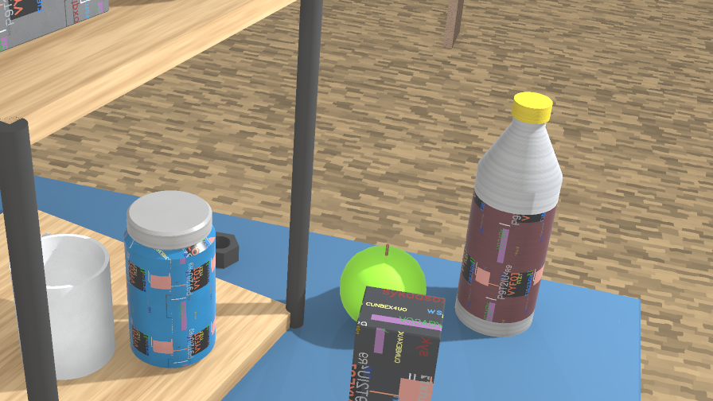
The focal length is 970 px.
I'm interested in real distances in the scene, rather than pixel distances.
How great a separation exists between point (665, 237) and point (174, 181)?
1423 mm

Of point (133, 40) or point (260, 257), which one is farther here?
point (260, 257)

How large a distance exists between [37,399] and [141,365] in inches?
8.74

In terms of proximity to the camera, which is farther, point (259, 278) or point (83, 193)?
point (83, 193)

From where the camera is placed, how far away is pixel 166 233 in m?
0.671

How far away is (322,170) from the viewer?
116.01 inches

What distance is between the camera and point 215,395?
0.722 meters

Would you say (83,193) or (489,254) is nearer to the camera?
(489,254)

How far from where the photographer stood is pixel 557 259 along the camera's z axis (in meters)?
2.627

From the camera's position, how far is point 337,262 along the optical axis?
0.902 m

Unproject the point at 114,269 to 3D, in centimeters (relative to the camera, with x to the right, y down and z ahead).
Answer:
(-21.0, 6.0, 84.0)

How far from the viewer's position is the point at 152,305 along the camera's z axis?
0.700m

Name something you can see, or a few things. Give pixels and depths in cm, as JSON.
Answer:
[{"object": "bottle", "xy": [510, 223], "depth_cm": 76.7}, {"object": "mug", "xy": [78, 303], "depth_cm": 68.8}, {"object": "jar", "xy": [170, 278], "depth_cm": 68.7}]

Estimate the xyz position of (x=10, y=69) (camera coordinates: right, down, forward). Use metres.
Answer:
(-0.175, -0.066, 0.490)

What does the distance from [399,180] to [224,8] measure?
92.75 inches

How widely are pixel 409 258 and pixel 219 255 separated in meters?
0.180

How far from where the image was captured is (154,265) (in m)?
0.681

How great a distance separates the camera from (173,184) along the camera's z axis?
110.72 inches
